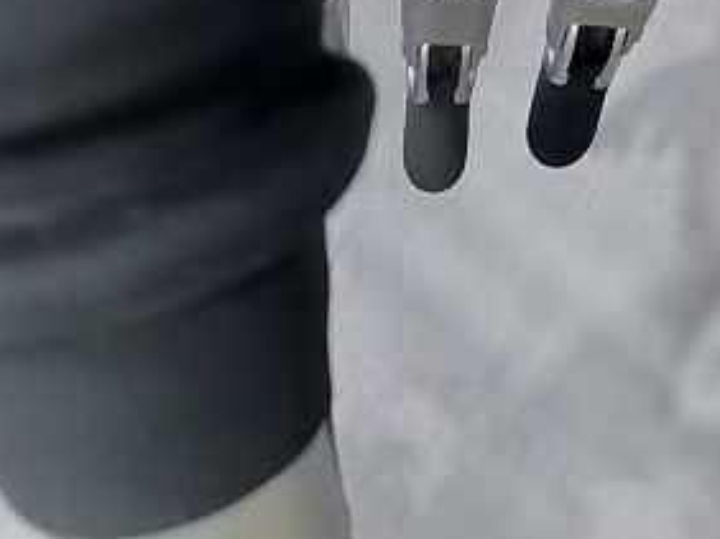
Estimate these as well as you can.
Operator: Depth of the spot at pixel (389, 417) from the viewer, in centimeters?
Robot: 54 centimeters
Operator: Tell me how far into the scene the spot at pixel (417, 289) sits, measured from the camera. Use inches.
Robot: 21 inches
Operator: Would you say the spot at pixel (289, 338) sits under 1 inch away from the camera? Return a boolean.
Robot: false
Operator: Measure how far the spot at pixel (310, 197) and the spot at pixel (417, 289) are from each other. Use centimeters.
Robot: 46 centimeters
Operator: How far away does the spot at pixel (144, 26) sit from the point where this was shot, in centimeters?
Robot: 5 centimeters
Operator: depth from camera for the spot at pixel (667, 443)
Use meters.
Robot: 0.47 meters
